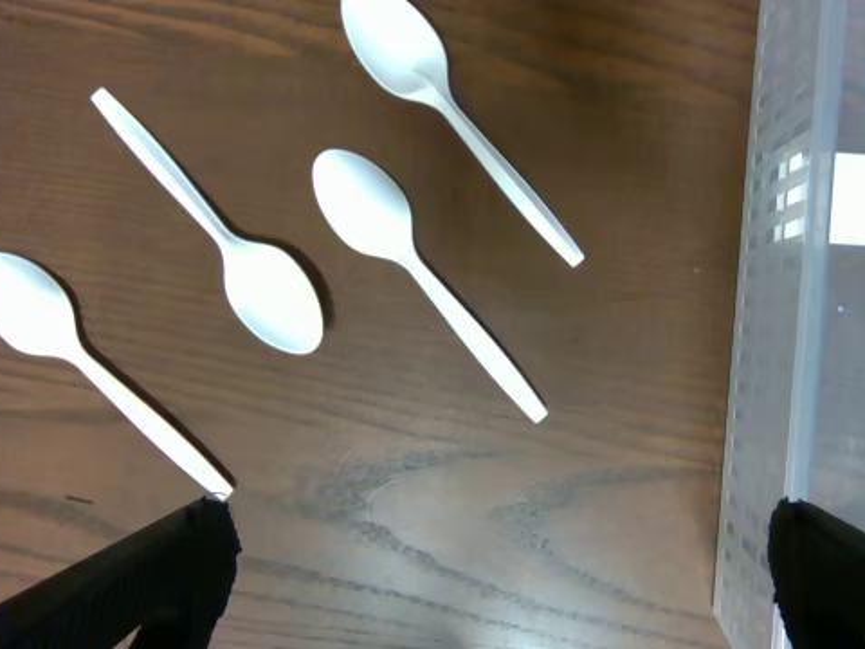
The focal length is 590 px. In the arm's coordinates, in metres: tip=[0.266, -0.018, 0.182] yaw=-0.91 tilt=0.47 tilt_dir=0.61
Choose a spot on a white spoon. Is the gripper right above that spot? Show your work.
White spoon: at (26, 305)
Where the gripper would land: (482, 399)
Gap right in the image ≈ -0.224 m
Gap up in the image ≈ 0.044 m
Image right, in the arm's axes = (cos(yaw), sin(yaw)) = (cos(-0.91), sin(-0.91)) = (0.614, -0.790)
Image up, in the arm's axes = (-sin(yaw), cos(yaw)) = (0.790, 0.614)
Move = gap right × image right + gap up × image up = -0.224 × (0.614, -0.790) + 0.044 × (0.790, 0.614) = (-0.103, 0.204) m
Target = tip + move = (0.266, -0.018) + (-0.103, 0.204) = (0.163, 0.186) m
Distance to move = √((-0.103)² + 0.204²) = 0.229 m
Lined up (within 0.02 m)? 0.229 ≥ 0.02, so no
